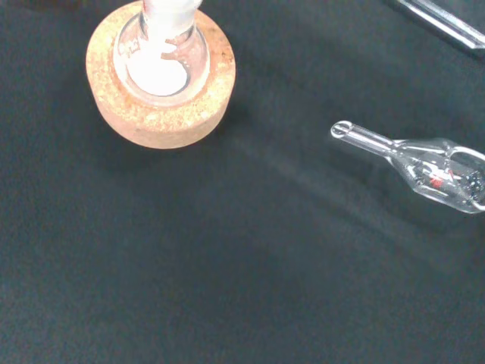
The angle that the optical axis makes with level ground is 72°.
